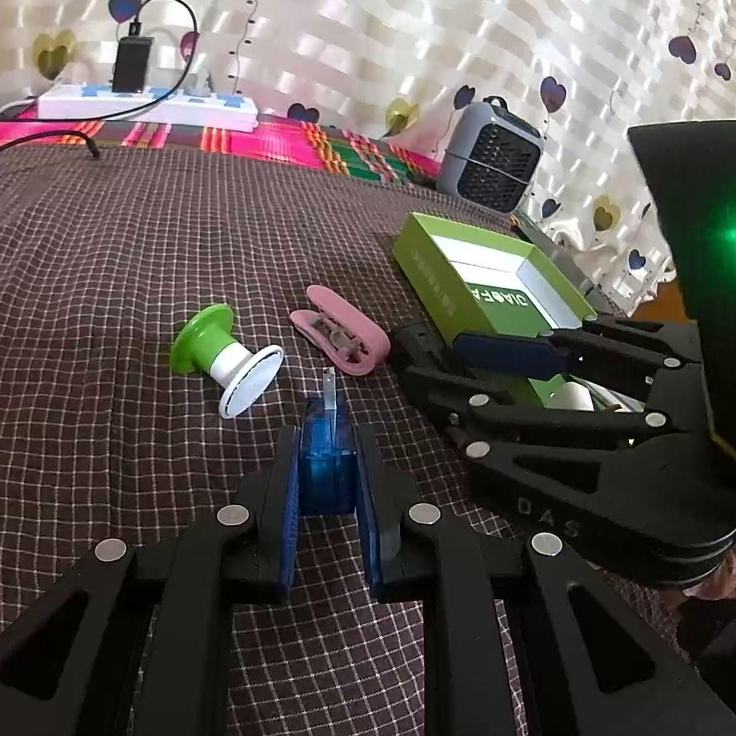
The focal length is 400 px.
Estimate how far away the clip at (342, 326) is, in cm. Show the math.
Physical size ≈ 2.5 cm
Opposite edges: (323, 351), (357, 309)
Size in the image = √((357 − 323)² + (351 − 309)²) = 54 px
Distance from the camera = focal length × physical size ÷ size in the image = 400 × 2.5 ÷ 54 = 18.5 cm
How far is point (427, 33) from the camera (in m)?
0.419
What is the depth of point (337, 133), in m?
0.506
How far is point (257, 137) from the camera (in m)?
0.401
